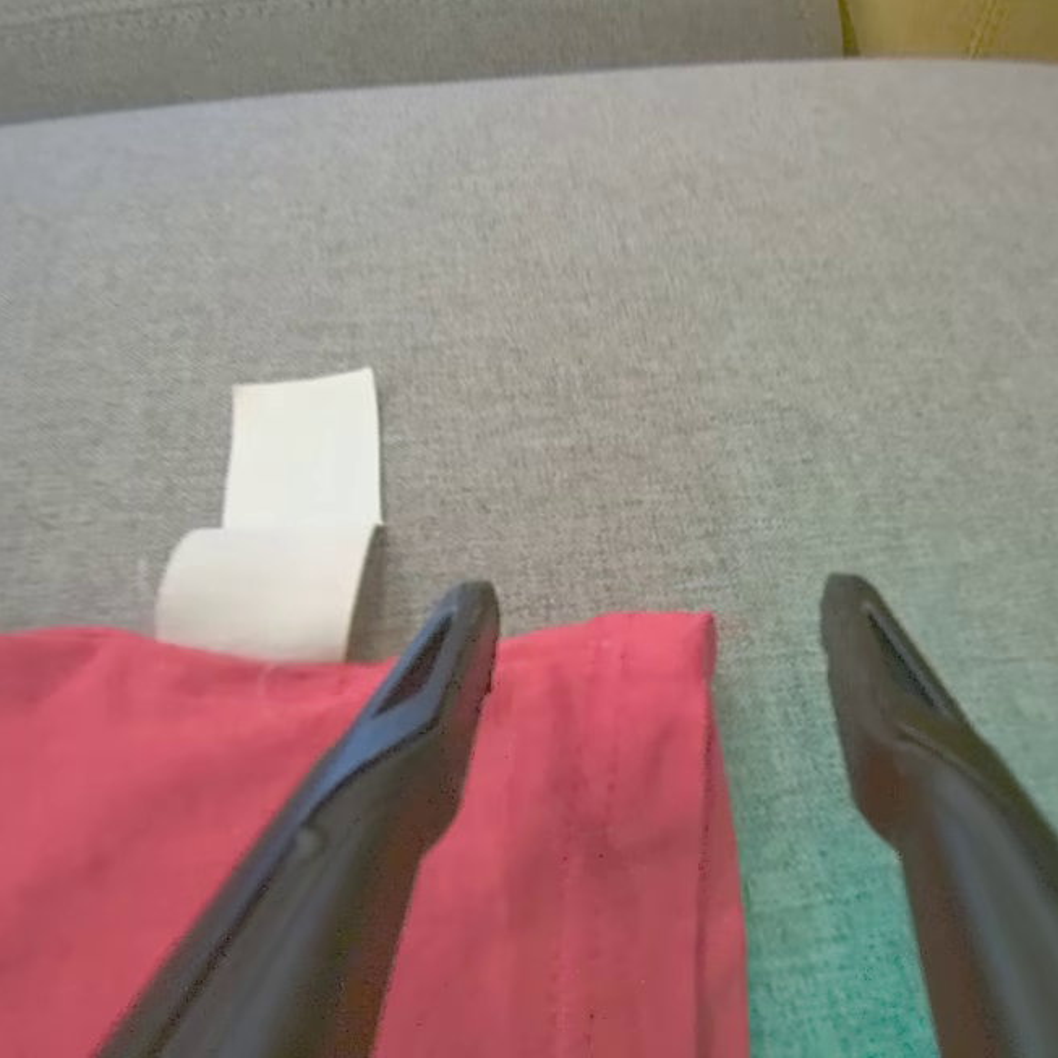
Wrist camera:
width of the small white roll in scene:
30 mm
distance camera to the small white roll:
119 mm
